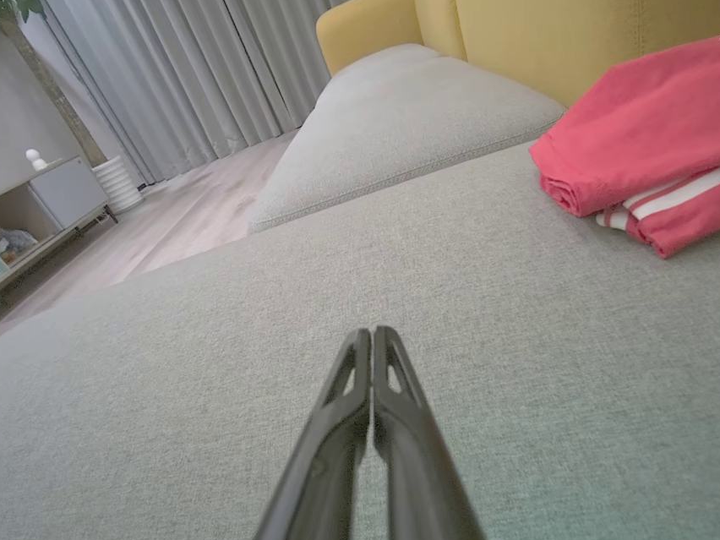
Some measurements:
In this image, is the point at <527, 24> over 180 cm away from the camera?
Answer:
no
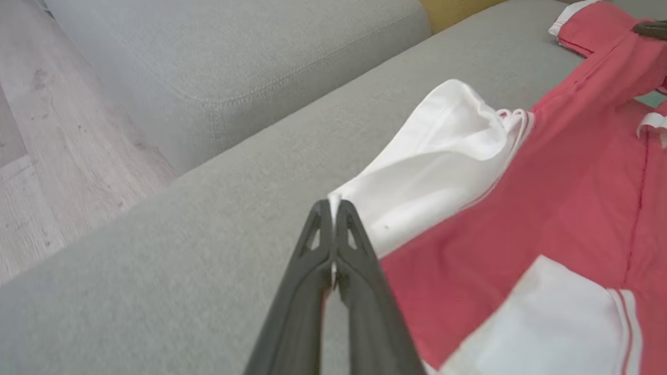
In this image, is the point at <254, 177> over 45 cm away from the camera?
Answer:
no
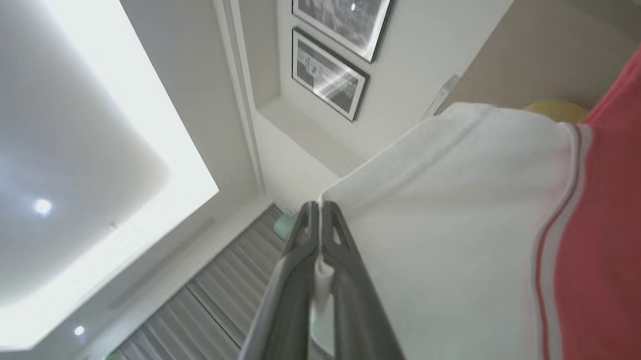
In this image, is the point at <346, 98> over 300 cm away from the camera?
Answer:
no
